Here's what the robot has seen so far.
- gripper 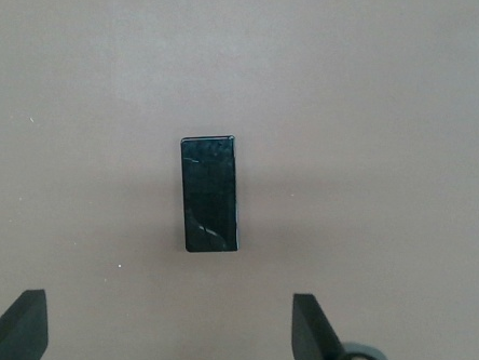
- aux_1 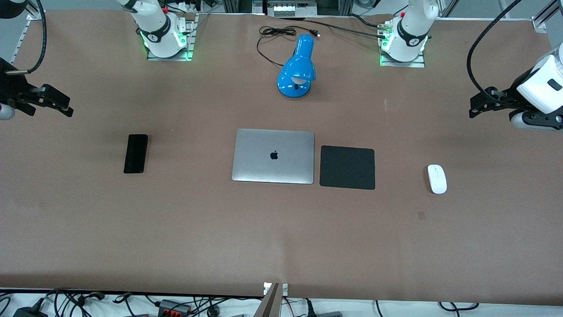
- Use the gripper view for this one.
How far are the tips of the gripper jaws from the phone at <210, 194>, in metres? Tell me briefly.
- Distance from the fingertips to the phone at <210, 194>: 0.397 m.
